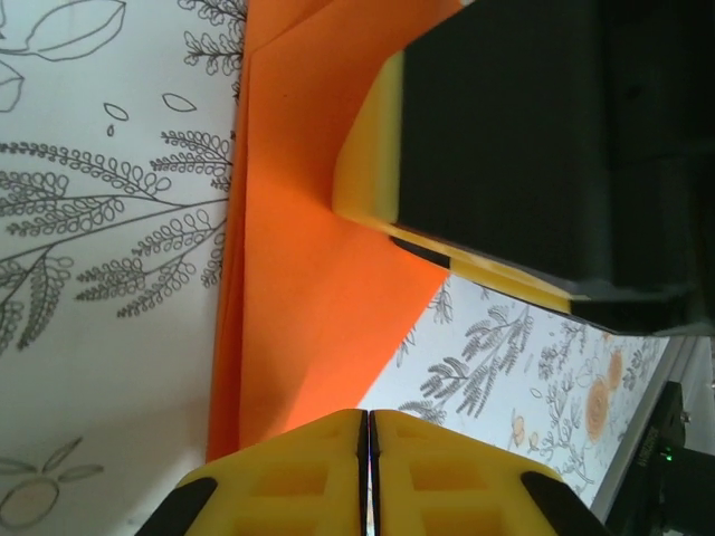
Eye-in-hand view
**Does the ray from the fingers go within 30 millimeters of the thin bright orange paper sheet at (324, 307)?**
Yes

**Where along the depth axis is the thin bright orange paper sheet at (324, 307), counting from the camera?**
Roughly 121 millimeters

